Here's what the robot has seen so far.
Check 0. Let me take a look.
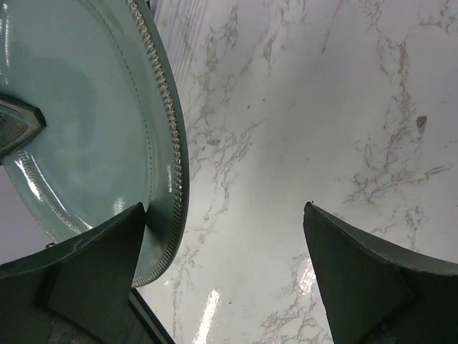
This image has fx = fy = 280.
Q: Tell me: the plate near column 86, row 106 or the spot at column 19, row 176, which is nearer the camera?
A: the plate near column 86, row 106
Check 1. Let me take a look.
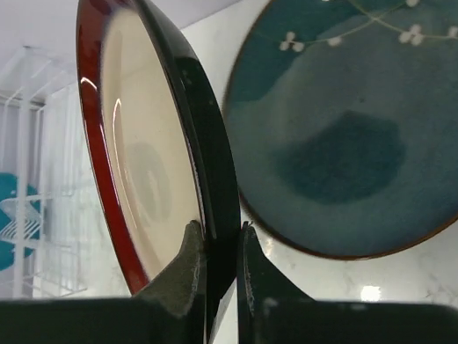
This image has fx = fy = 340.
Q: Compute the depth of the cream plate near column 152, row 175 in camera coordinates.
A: 22.1 centimeters
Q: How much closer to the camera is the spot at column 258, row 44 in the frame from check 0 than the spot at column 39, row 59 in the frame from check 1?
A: 22.0 centimeters
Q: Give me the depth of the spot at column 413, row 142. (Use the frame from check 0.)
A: 22.7 centimeters
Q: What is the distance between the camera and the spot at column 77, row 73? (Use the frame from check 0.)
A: 15.8 centimeters
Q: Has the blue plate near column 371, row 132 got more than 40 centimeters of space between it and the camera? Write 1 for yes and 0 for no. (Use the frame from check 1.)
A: 0
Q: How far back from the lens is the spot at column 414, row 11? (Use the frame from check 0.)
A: 23.3 centimeters
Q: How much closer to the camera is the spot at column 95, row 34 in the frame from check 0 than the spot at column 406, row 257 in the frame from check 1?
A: 8.9 centimeters
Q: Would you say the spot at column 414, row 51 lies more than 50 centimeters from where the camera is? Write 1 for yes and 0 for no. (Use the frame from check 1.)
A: 0
